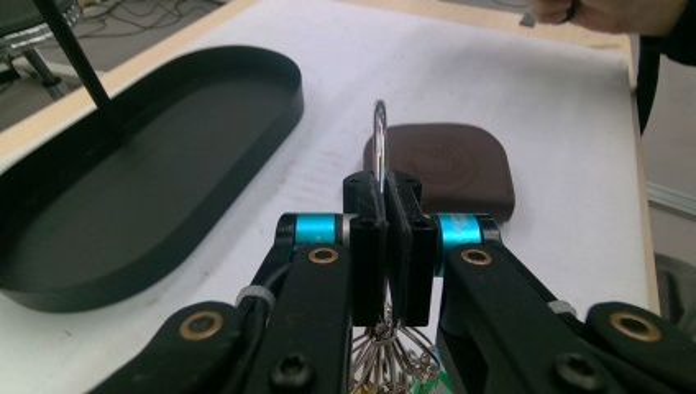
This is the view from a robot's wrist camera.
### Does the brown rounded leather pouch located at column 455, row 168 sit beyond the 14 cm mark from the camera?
yes

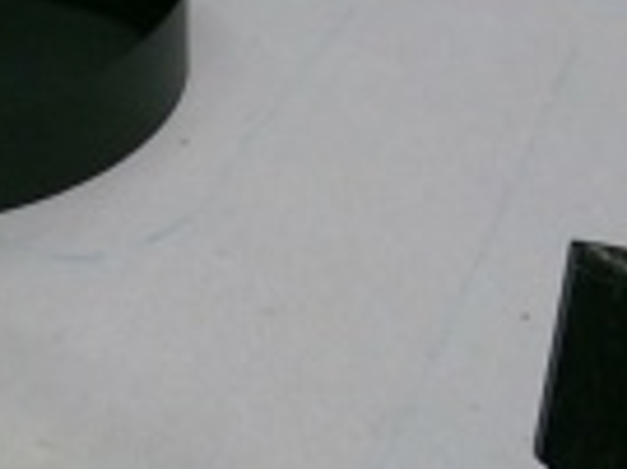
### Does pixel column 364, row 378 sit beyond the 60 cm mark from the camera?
no

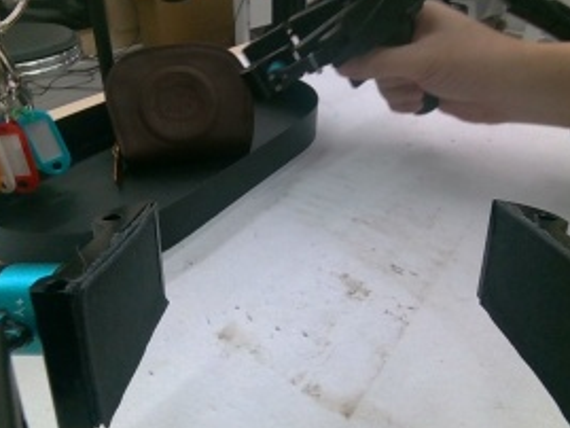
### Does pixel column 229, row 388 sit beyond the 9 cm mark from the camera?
yes

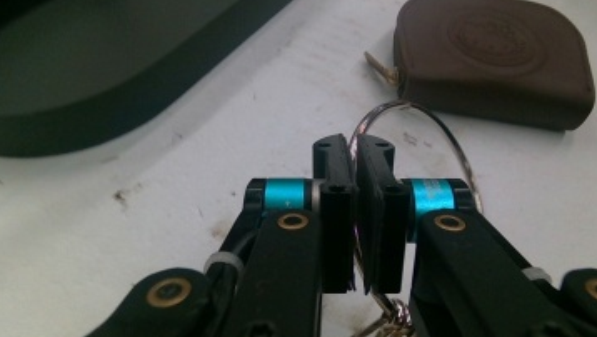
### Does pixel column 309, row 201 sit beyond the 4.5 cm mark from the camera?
yes

